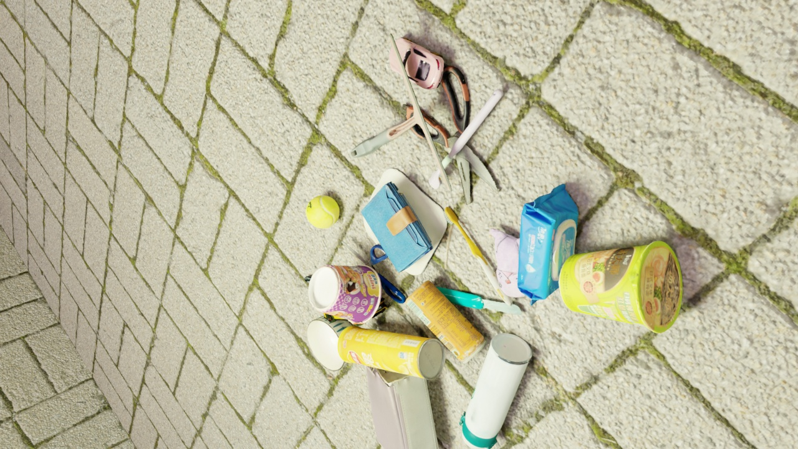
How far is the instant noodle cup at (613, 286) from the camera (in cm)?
74.1
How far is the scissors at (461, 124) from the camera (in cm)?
89.3
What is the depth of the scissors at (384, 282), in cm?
108.1
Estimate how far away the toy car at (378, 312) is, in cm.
113.7
